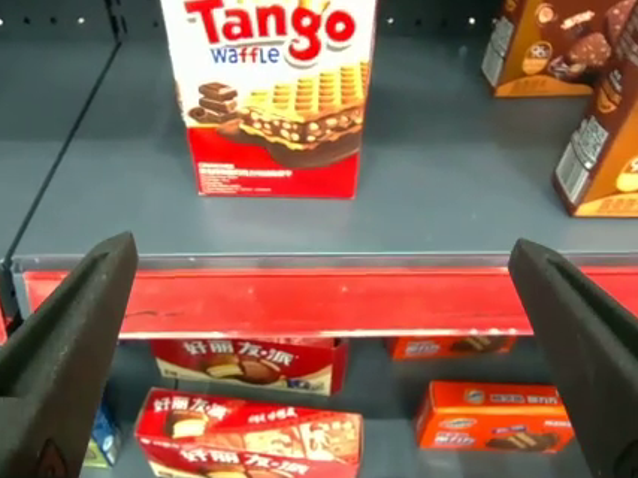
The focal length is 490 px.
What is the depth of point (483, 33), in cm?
48.4
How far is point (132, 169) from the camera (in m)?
0.34
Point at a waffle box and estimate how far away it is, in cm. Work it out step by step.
Position in the image: (272, 94)
Edges: (178, 97), (366, 97)
Size in the image = 366 − 178 = 188 px
Actual size ≈ 10.9 cm
Distance from the camera = focal length × actual size / size in the image = 490 × 10.9 / 188 = 28.4 cm
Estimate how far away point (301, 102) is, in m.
0.28
